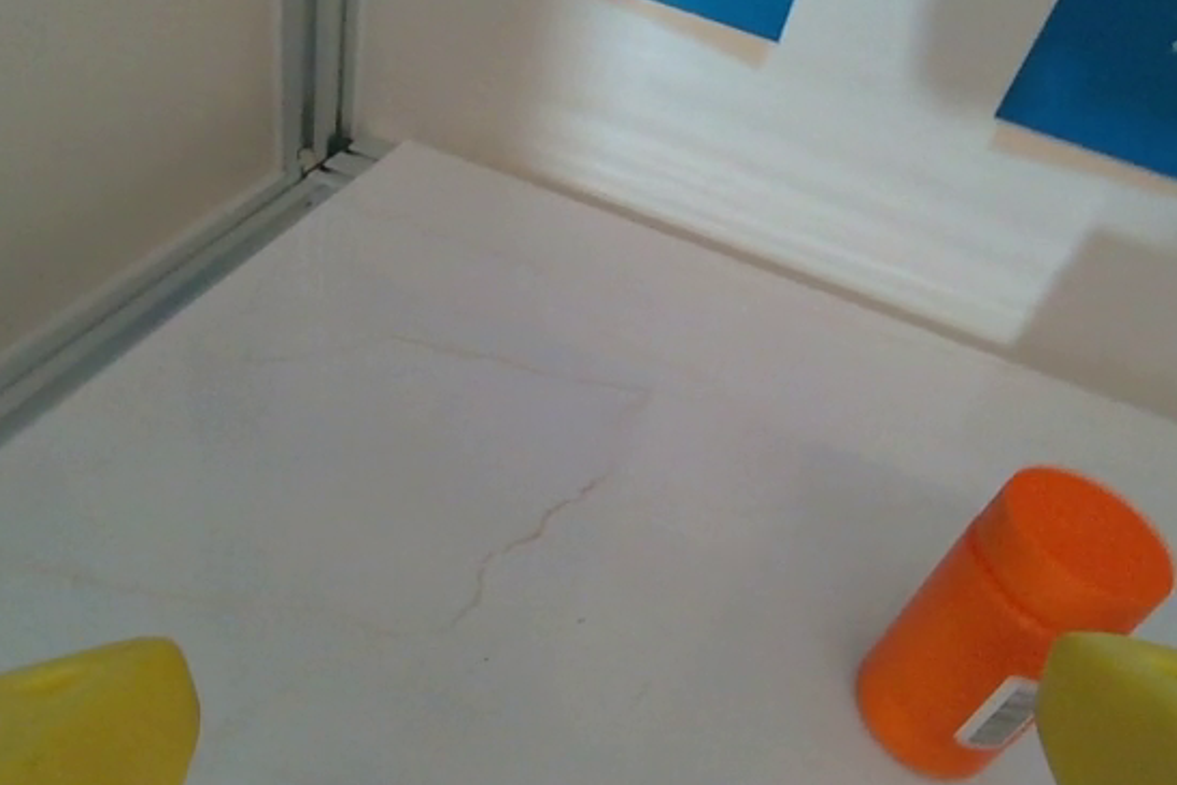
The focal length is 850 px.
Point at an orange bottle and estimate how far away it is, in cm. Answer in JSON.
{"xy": [1057, 558], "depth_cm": 23.2}
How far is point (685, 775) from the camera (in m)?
0.273
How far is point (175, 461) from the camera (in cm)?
31.9
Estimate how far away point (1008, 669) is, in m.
0.249
